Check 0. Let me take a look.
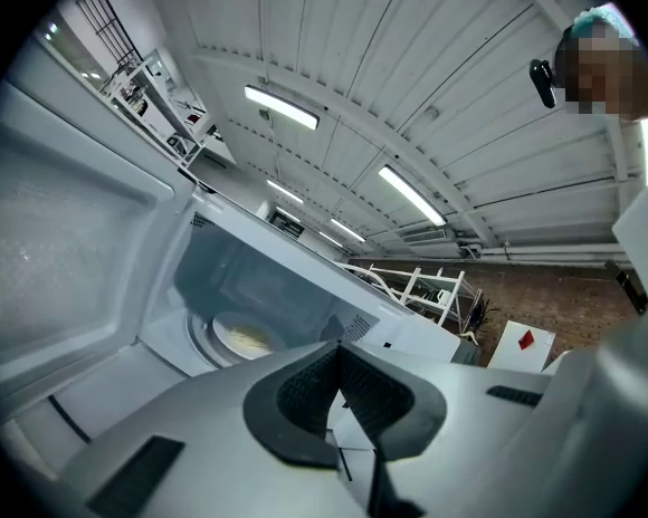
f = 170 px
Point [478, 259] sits 6.5 feet from the camera.
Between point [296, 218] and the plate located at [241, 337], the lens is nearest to the plate located at [241, 337].
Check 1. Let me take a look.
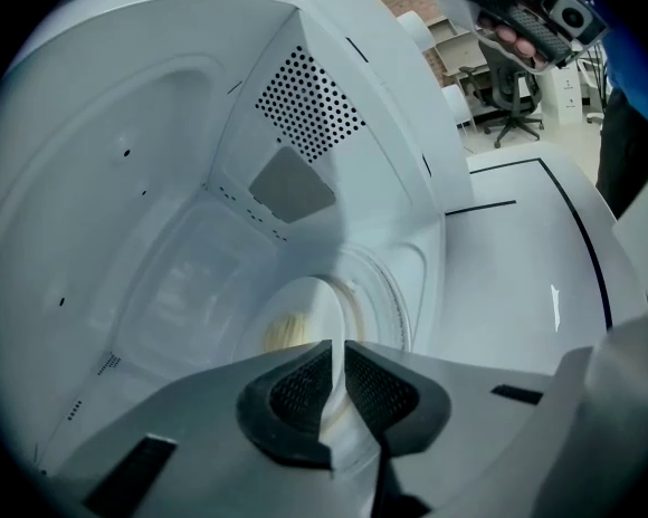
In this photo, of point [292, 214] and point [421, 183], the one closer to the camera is point [421, 183].
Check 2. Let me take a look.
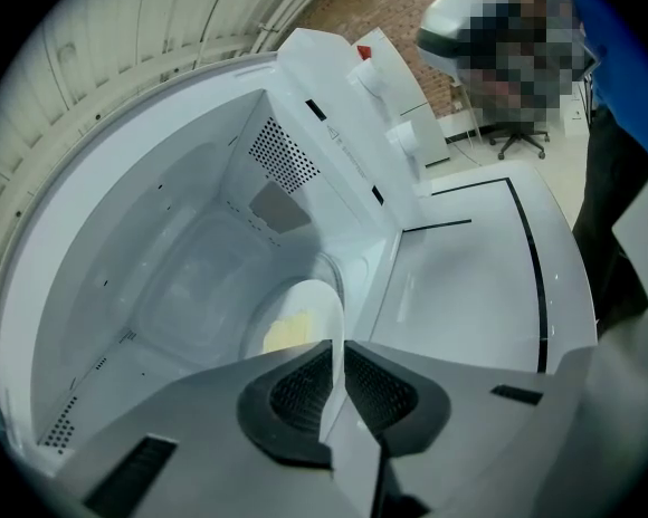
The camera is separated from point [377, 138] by 0.4 feet.
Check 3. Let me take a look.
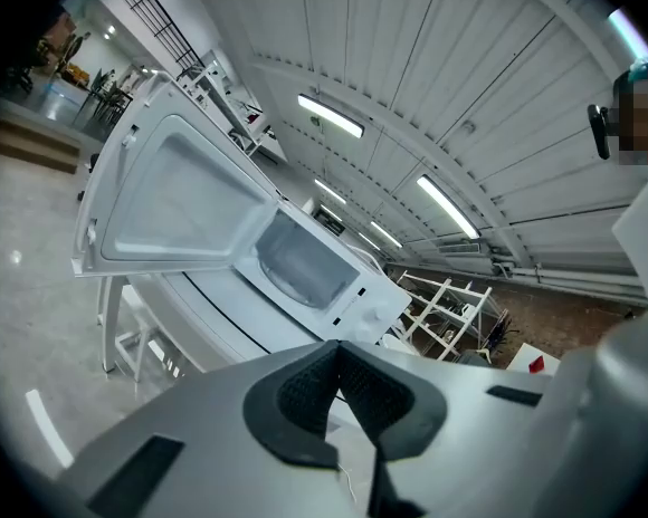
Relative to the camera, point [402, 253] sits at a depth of 13.1 feet.
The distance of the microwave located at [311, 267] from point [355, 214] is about 12.7 feet.
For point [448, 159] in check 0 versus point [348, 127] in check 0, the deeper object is point [348, 127] in check 0.
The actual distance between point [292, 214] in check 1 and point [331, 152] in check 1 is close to 0.3 feet.
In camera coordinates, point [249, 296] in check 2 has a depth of 1.0 feet.
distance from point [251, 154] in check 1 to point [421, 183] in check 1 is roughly 0.5 feet
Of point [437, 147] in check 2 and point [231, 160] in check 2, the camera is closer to point [231, 160] in check 2.
